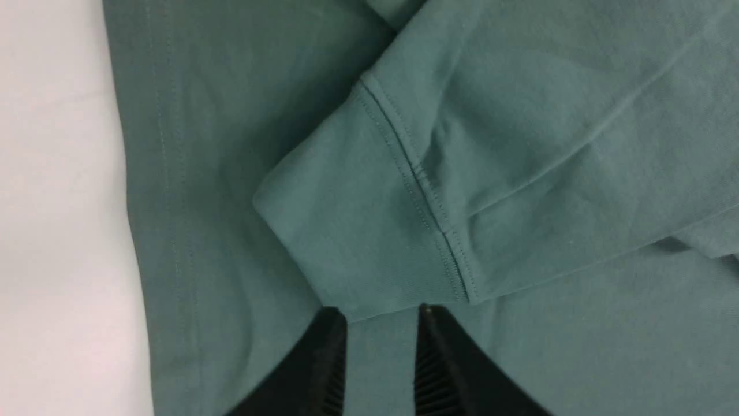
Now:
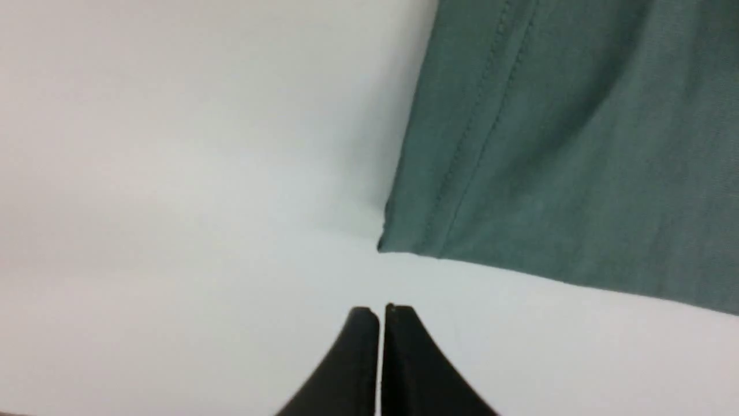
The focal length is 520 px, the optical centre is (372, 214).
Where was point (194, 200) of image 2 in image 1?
out of view
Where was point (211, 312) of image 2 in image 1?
out of view
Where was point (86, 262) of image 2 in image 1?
out of view
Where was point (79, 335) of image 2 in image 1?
out of view
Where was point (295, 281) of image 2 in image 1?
out of view
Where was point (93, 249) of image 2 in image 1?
out of view
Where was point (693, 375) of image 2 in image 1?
out of view
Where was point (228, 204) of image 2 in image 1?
out of view
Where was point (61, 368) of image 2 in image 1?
out of view
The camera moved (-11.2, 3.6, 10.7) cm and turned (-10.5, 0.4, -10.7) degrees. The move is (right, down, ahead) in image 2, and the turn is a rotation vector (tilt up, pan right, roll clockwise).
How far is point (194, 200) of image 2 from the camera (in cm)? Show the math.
Same point in image 1: out of view, so can't triangulate
Depth by eye ≈ 15.9 cm
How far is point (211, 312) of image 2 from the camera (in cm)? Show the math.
Same point in image 1: out of view, so can't triangulate
Depth by eye ≈ 18.2 cm
